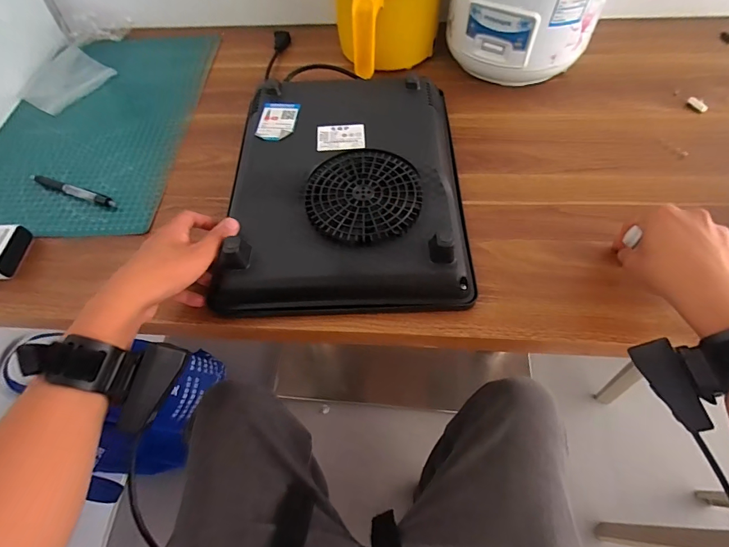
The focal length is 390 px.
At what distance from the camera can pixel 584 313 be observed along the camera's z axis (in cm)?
39.9

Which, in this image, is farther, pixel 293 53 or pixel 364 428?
pixel 364 428

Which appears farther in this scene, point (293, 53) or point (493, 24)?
point (293, 53)

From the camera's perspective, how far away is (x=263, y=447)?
508 millimetres

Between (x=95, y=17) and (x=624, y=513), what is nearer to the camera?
(x=95, y=17)

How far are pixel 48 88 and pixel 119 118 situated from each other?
0.538ft

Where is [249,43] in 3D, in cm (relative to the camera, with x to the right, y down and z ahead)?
(-20.8, -41.5, 71.0)

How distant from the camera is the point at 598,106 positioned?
21.98 inches

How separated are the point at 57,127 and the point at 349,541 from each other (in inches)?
27.93

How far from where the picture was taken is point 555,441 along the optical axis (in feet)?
1.565

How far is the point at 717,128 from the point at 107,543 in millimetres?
1433

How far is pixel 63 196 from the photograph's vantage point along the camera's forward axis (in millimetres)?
515

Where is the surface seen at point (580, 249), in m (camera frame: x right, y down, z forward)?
(0.241, -0.027, 0.438)

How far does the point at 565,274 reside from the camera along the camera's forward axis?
424mm

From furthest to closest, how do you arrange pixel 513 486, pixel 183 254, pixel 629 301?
1. pixel 513 486
2. pixel 629 301
3. pixel 183 254

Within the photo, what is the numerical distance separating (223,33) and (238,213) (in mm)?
499

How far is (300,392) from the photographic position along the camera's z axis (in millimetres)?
1253

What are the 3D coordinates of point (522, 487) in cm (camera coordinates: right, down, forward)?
(17.8, 24.1, 44.3)

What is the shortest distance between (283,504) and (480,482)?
0.761 feet

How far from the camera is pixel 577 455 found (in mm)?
1028

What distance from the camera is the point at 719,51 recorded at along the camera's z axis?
636mm

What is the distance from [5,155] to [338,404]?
862mm

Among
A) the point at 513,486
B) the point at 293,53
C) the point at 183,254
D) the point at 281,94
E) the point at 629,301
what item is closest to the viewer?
the point at 183,254
